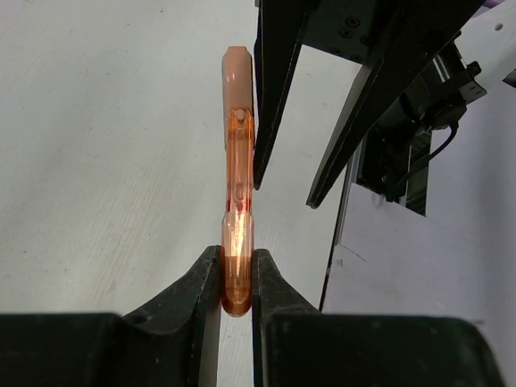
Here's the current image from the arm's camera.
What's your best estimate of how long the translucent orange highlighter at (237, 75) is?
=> 11.5 centimetres
